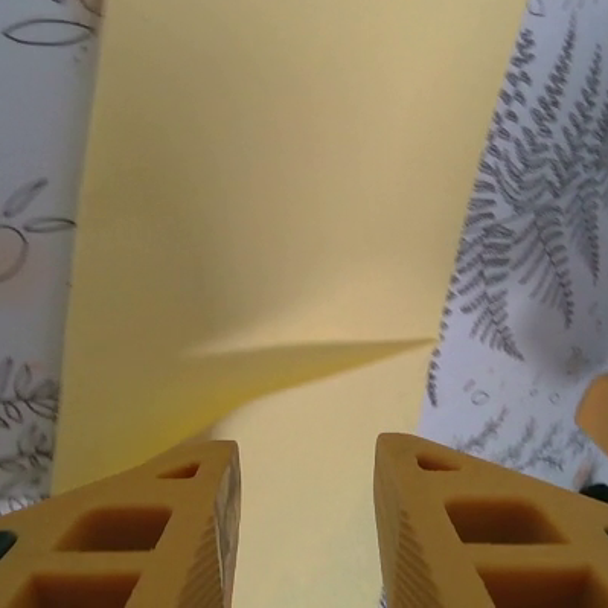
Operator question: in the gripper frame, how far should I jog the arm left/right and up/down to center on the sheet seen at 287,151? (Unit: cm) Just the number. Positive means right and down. [-0.4, -4.0]
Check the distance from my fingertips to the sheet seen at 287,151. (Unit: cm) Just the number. 5.4
